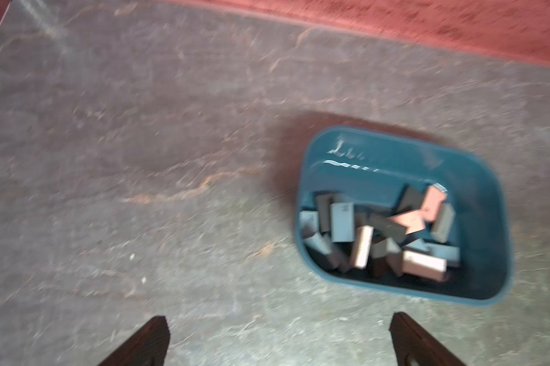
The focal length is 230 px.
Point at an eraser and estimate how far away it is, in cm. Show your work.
Position in the image: (440, 231)
Edge pixels: (437, 241), (449, 203)
Span in pixels = √((449 − 437)² + (241 − 203)²) = 40 px
Physical span ≈ 5.1 cm
Depth = focal length × physical span / span in pixels = 230 × 5.1 / 40 = 29.3 cm
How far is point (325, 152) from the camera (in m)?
0.299
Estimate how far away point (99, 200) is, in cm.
27.5
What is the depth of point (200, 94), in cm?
32.7
